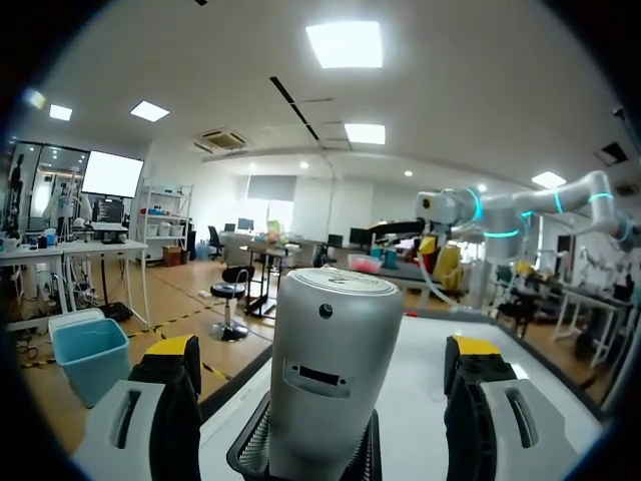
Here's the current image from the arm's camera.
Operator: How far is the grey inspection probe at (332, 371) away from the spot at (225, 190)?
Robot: 6.14 meters
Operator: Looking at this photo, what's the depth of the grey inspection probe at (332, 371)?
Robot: 0.06 meters
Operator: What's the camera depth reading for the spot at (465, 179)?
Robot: 3.57 meters
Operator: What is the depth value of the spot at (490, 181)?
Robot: 3.23 meters
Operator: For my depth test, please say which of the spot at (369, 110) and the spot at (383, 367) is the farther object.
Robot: the spot at (369, 110)
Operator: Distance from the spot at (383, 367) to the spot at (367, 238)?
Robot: 4.52 meters
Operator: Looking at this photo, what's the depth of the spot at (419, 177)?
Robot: 4.20 meters
